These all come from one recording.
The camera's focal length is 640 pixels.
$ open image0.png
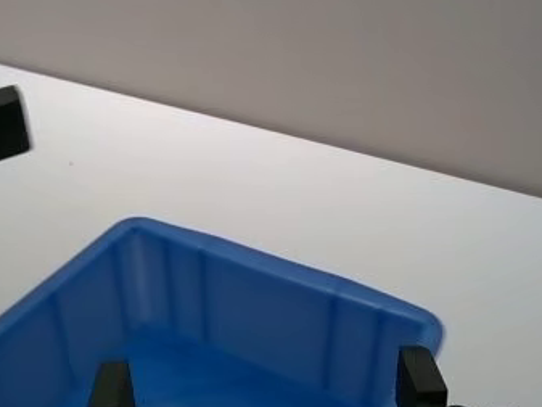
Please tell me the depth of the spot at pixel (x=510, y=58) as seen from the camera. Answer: around 482mm
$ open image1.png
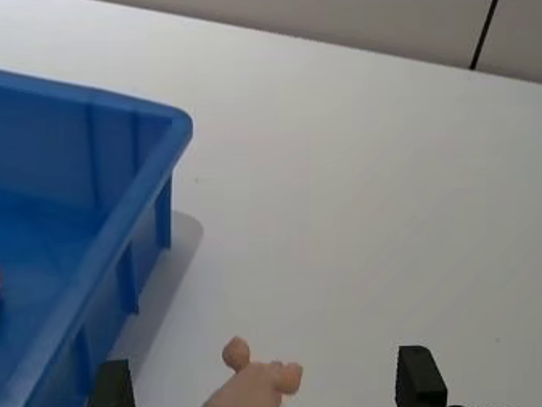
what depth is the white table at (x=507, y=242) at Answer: around 369mm
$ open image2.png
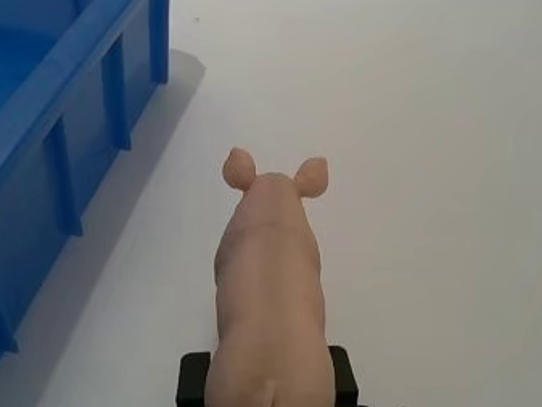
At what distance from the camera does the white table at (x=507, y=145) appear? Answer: around 290mm
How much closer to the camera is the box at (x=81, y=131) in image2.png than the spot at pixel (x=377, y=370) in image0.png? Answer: 112mm
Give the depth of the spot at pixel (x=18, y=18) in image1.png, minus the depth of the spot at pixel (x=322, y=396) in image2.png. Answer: 379mm
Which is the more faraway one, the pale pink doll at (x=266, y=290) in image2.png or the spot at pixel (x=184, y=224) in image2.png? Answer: the spot at pixel (x=184, y=224) in image2.png
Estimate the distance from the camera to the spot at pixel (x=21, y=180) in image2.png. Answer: around 164mm
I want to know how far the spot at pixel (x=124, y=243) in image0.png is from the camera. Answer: around 339mm
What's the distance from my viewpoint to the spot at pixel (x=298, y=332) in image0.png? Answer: around 324mm
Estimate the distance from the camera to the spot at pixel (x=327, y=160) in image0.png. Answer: around 560mm
